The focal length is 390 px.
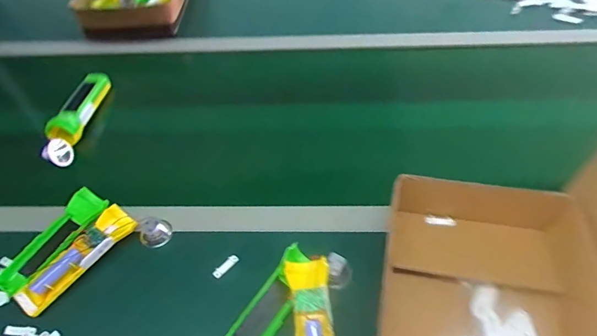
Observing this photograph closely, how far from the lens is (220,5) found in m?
0.949

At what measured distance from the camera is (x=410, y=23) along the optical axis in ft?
3.350

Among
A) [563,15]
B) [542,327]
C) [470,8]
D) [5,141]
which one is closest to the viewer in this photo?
[542,327]

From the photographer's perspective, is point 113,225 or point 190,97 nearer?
point 113,225

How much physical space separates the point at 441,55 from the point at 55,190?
93.2 cm

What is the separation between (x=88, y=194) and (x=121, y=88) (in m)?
0.292

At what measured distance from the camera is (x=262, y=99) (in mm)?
848

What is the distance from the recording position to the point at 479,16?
3.192 ft

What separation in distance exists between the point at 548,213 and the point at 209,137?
64.7 cm

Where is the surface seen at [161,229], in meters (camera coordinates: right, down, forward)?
(-0.196, 0.089, 0.553)

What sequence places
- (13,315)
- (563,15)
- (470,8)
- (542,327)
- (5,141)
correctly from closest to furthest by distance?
(542,327)
(13,315)
(5,141)
(563,15)
(470,8)

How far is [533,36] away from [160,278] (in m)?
0.875

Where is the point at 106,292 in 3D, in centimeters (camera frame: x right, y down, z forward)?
(-25.6, 16.6, 51.5)

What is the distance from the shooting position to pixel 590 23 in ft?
2.853

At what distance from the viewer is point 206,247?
1.796 feet

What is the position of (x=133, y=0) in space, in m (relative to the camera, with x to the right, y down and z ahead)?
(-0.372, -0.377, 0.868)

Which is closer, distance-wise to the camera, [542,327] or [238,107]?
[542,327]

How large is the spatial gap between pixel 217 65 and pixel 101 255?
0.467 meters

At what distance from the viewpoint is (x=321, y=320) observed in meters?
0.447

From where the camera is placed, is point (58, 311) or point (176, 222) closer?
point (58, 311)

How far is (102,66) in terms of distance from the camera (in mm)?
785

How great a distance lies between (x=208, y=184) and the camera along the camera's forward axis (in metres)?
0.940

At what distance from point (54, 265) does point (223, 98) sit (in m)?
0.460
